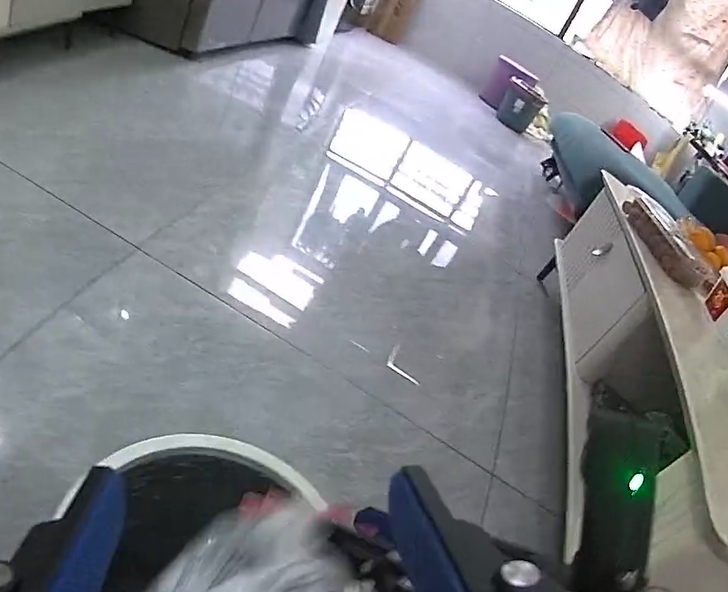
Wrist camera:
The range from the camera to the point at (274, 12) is 2052 mm.
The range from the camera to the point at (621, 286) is 1043 mm.
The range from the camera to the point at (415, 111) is 2409 mm.
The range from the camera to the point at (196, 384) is 766 mm.
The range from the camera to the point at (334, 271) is 1149 mm.
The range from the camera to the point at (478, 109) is 3192 mm.
